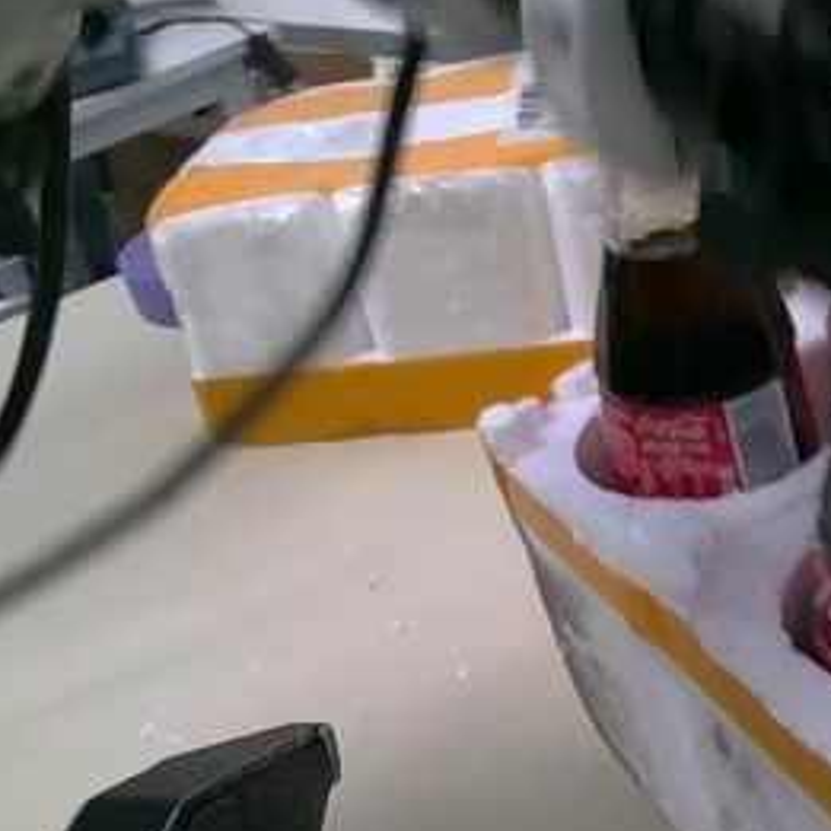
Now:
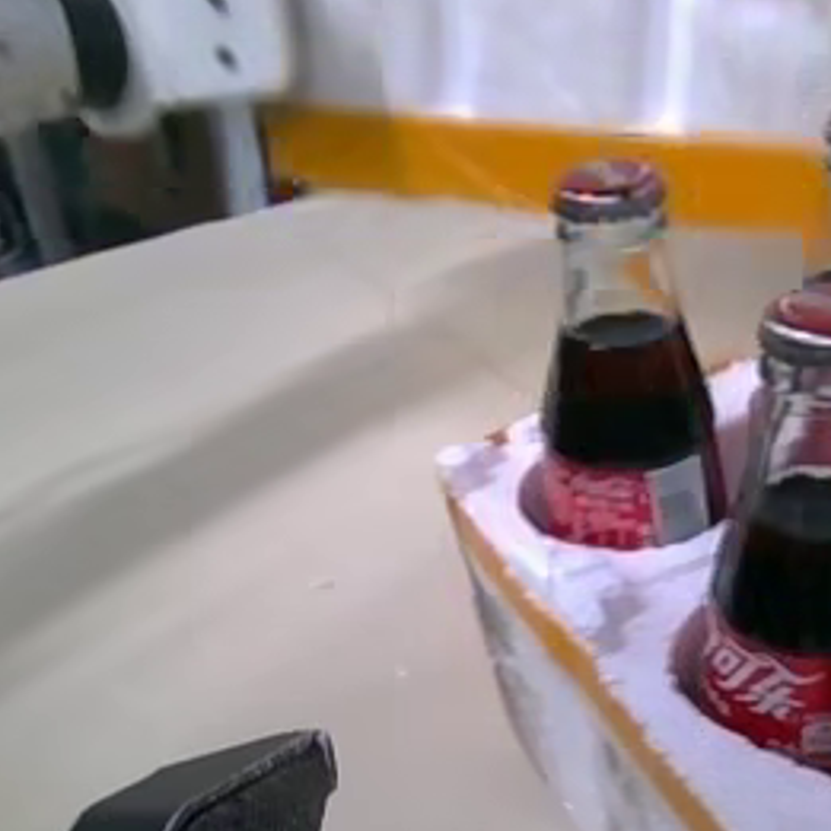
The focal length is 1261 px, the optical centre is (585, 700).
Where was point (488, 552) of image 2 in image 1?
[548, 520]
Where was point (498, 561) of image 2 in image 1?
[561, 528]
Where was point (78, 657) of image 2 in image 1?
[107, 698]
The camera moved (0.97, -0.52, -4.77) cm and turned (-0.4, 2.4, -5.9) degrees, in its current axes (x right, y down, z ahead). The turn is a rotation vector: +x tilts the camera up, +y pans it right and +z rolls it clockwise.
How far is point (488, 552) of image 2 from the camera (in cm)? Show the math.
Match in image 1: (548, 520)
Lens distortion: small
Corrected for the turn = (548, 520) rotated by (0.4, -2.4, 5.9) degrees = (514, 505)
Disparity in y = 505 − 552 = -47 px
Pixels from centre = 505 − 700 = -195 px
Depth = (focal length × move down − pixels from centre × move ahead) ÷ disparity = (1261 × (-0.52) − (-195) × (-4.77)) ÷ (-47) = (-655.72 − 930.15) ÷ (-47) = -1585.87 ÷ (-47) = 33.7 cm
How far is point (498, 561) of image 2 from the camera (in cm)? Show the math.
Match in image 1: (561, 528)
Lens distortion: small
Corrected for the turn = (561, 528) rotated by (0.4, -2.4, 5.9) degrees = (526, 515)
Disparity in y = 515 − 561 = -46 px
Pixels from centre = 515 − 700 = -185 px
Depth = (focal length × move down − pixels from centre × move ahead) ÷ disparity = (1261 × (-0.52) − (-185) × (-4.77)) ÷ (-46) = (-655.72 − 882.45) ÷ (-46) = -1538.17 ÷ (-46) = 33.4 cm
